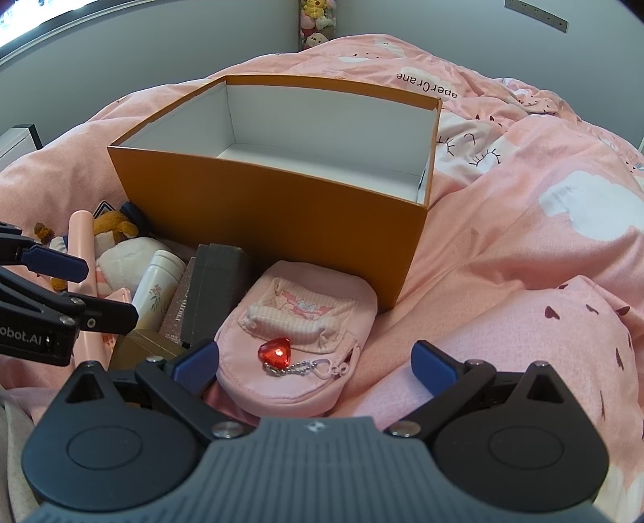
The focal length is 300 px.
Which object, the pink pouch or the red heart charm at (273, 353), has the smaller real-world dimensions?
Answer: red heart charm
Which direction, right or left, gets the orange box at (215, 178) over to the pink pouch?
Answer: right
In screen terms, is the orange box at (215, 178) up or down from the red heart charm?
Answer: up
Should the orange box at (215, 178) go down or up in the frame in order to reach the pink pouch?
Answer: down
